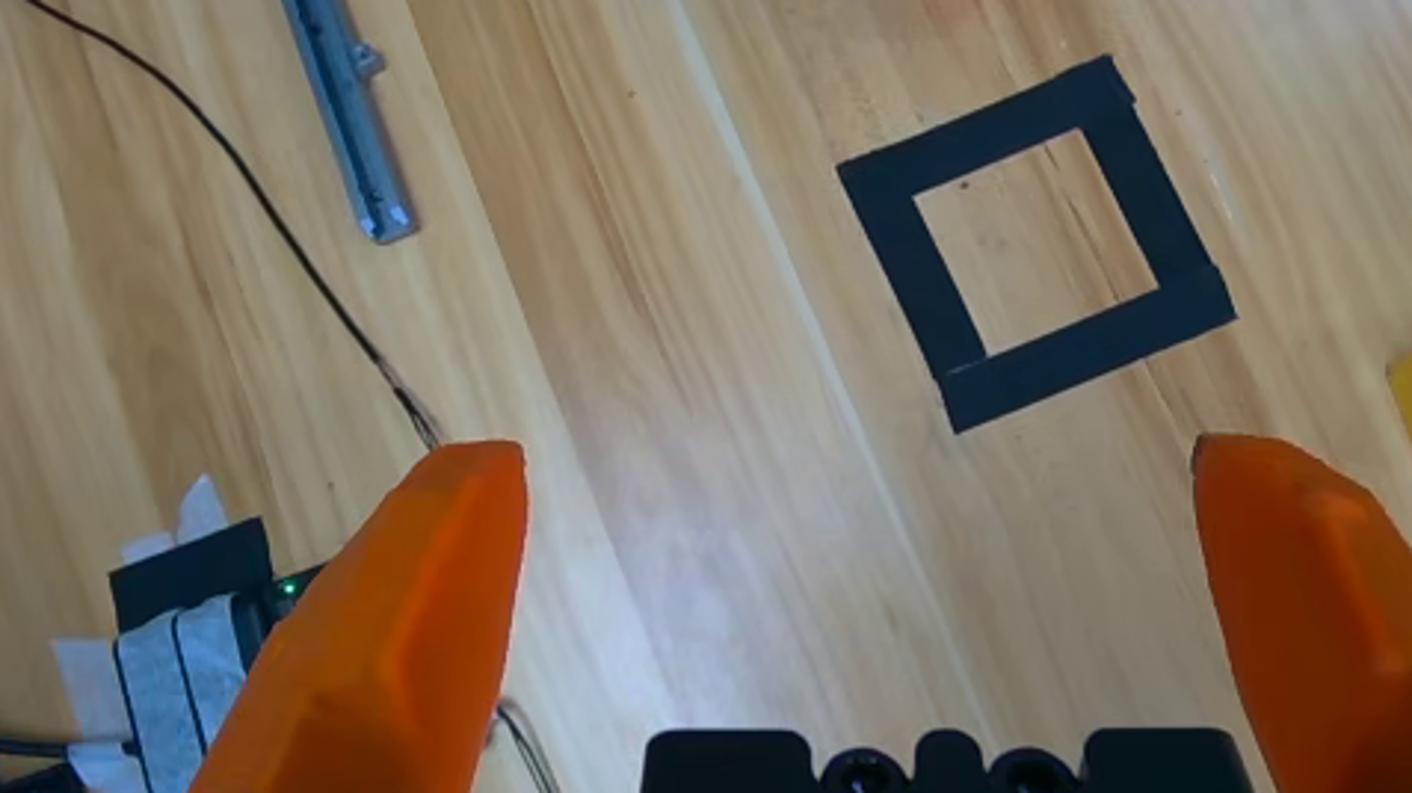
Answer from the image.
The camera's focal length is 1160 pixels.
Considering the gripper fingers open to 18 centimetres, is the black tape square too wide to fit between them?
(A) No
(B) Yes
Answer: A
left or right: which way should the black tape square move to be centred horizontally in the shot?
(A) left
(B) right
Answer: A
